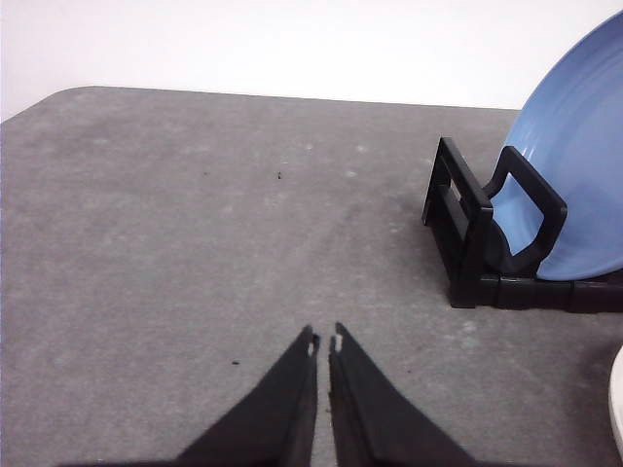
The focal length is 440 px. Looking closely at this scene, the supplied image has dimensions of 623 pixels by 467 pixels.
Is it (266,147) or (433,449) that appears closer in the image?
(433,449)

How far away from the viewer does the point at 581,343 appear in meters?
0.286

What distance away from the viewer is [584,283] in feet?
0.979

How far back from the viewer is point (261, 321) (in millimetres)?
285

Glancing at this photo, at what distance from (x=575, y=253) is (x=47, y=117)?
2.028 ft

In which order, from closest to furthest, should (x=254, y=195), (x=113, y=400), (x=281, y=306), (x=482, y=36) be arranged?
1. (x=113, y=400)
2. (x=281, y=306)
3. (x=254, y=195)
4. (x=482, y=36)

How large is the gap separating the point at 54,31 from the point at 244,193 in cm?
47.3

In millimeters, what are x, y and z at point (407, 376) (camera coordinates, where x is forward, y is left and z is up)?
(255, -48, -83)

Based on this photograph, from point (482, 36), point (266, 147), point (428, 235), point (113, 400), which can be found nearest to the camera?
point (113, 400)

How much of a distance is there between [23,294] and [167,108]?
399 mm

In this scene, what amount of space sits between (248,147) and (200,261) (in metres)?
0.229

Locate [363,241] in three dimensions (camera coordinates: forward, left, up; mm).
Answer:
(371, -33, -7)

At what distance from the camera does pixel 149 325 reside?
0.277m

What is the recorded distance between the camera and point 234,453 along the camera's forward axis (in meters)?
0.069

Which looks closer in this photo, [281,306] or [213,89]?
[281,306]

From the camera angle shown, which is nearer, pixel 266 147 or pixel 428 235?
pixel 428 235

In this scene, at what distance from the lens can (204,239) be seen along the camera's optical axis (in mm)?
360

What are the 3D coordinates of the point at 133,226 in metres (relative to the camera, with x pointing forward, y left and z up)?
(0.370, 0.158, 0.006)

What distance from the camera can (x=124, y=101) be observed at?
2.112 feet

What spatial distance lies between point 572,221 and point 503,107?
17.48 inches

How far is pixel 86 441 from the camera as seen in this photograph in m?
0.212

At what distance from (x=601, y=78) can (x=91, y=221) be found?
1.410ft

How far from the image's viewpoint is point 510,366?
266 millimetres
